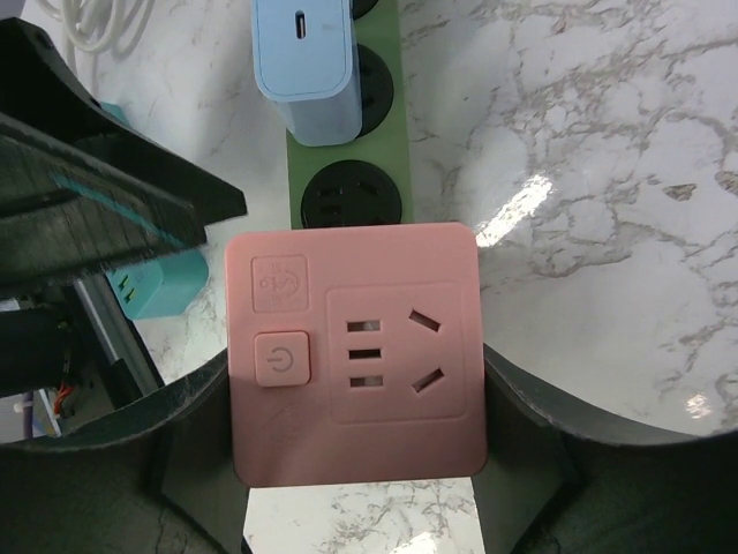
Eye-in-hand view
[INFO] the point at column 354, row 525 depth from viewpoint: 23 cm
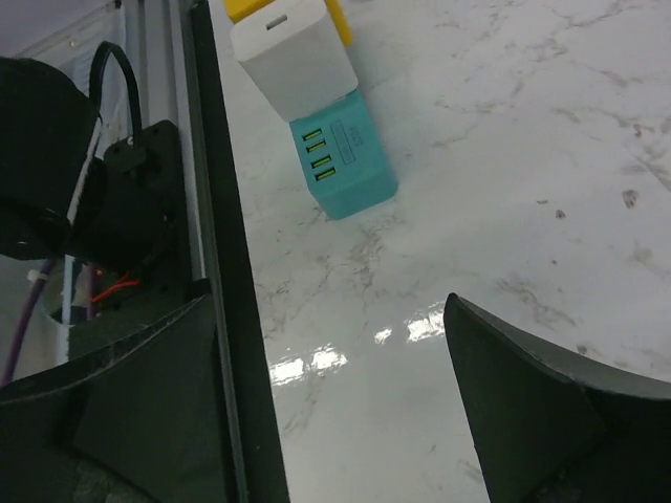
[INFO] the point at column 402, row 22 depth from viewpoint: 30 cm
